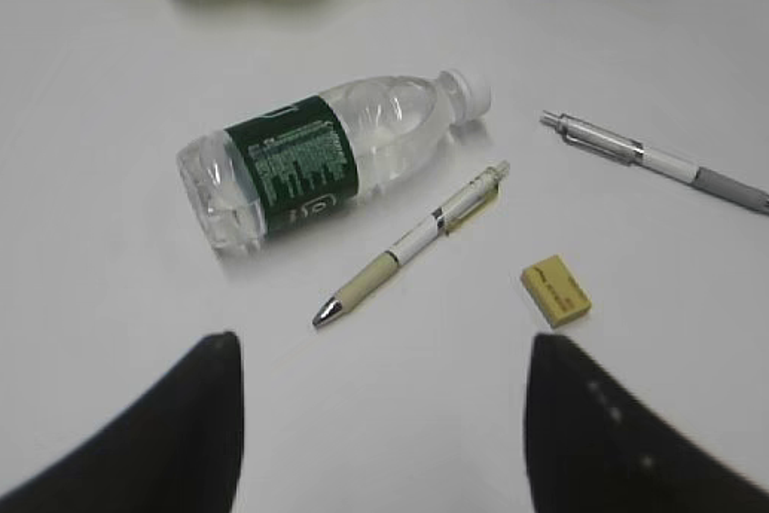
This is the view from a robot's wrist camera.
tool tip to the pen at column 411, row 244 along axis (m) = 0.253
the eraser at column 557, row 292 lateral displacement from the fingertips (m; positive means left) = -0.093
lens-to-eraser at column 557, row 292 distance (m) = 0.372
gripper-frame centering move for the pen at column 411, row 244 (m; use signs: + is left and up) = -0.020, -0.091
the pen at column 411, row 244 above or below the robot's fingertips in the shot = above
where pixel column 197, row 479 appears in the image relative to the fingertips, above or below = below
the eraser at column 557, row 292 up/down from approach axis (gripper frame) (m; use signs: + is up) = -0.107
